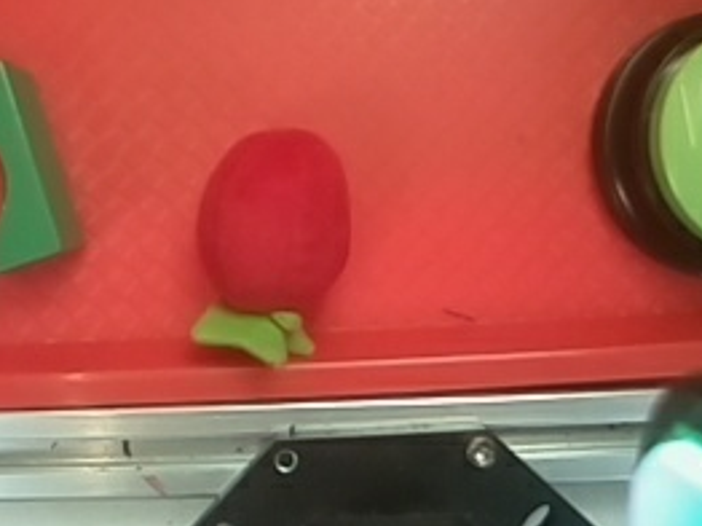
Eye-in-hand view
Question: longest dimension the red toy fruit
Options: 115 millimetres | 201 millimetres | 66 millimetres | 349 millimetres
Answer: 66 millimetres

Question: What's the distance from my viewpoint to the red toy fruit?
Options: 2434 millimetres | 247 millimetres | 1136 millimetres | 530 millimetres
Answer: 247 millimetres

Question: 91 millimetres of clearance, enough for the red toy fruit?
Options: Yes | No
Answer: Yes

